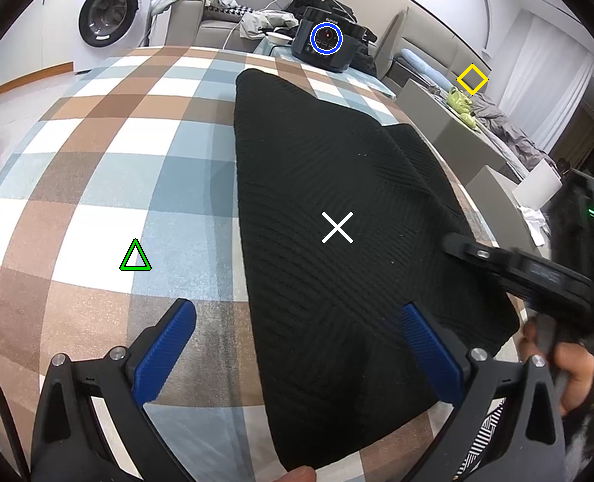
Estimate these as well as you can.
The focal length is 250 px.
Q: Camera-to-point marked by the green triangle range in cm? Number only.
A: 12.8
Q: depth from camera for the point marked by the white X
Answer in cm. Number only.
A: 14.7
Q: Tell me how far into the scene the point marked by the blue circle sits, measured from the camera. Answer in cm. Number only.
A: 68.7
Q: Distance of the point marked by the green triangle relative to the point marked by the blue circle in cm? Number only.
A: 96.7
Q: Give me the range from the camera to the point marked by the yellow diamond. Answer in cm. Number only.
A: 239.8
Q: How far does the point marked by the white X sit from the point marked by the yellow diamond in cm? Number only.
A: 421.8
